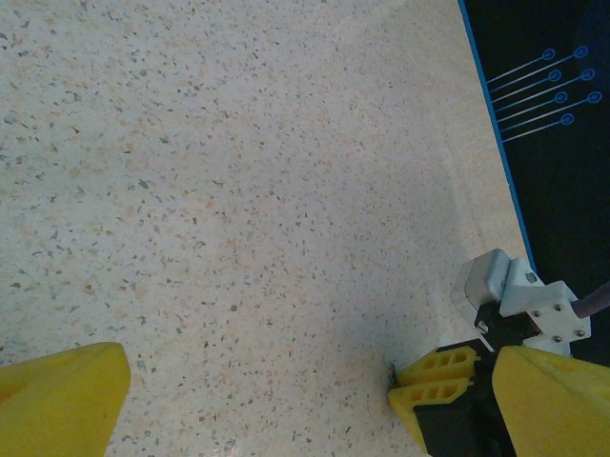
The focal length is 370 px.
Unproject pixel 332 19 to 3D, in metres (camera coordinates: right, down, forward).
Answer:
(0.024, -0.180, 0.318)

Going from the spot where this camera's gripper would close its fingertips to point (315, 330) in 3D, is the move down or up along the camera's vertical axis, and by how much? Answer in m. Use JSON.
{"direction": "down", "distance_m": 0.029}

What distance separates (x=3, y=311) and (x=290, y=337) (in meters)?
0.13

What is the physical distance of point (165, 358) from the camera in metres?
0.16

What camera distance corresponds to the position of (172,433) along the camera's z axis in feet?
0.51

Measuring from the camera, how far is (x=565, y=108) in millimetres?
581

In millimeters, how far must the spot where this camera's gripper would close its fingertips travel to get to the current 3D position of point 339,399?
154

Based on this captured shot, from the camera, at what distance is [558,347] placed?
0.519 ft

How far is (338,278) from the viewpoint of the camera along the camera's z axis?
0.25m

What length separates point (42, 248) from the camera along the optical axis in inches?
5.41

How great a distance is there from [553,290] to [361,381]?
134mm

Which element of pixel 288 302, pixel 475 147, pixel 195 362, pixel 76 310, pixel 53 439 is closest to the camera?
pixel 53 439

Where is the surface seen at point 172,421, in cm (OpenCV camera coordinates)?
(-5.6, 8.3, 15.7)

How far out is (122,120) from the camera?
169 millimetres

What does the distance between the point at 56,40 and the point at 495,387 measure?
20.6cm

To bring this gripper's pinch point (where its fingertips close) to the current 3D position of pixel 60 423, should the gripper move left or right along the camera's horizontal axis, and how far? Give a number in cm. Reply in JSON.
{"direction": "left", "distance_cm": 4.8}

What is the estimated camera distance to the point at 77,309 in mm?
141

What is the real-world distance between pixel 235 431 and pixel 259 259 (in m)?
0.09

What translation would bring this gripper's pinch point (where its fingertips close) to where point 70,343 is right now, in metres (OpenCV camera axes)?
(-0.089, 0.009, 0.044)

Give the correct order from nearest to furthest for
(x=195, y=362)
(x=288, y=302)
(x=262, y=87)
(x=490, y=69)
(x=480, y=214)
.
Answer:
(x=195, y=362) → (x=288, y=302) → (x=262, y=87) → (x=480, y=214) → (x=490, y=69)

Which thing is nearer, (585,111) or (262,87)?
(262,87)

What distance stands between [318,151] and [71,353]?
0.21m

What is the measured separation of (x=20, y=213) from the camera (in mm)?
135

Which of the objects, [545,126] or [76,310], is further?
[545,126]

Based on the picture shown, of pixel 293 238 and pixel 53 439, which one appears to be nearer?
pixel 53 439

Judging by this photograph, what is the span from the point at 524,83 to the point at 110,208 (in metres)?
0.69

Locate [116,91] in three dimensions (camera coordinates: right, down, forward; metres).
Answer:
(-0.087, -0.063, 0.171)
